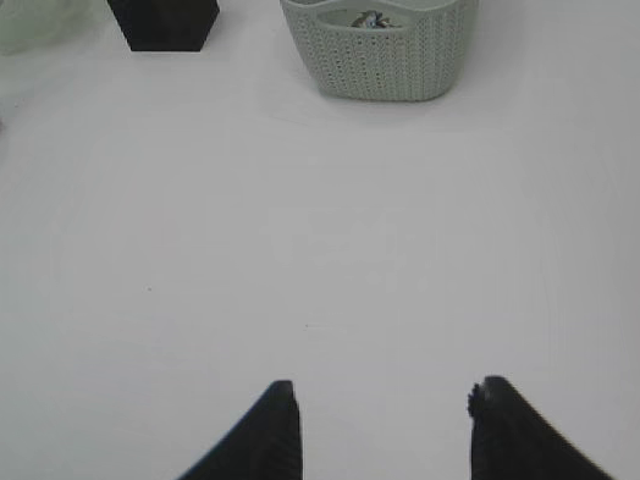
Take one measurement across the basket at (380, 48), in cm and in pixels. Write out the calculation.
True span ~ 13.4 cm
Edges: (298, 51), (465, 51)
Apparent span = 465 - 298 = 167 px
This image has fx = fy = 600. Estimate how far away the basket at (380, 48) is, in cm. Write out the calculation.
Distance from the camera = focal length * true span / apparent span = 600 * 13.4 / 167 = 48.1 cm
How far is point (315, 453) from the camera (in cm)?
34.1
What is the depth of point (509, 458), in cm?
9.0
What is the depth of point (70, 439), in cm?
35.8
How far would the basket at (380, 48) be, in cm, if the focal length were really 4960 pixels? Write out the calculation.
Distance from the camera = focal length * true span / apparent span = 4960 * 13.4 / 167 = 398.0 cm
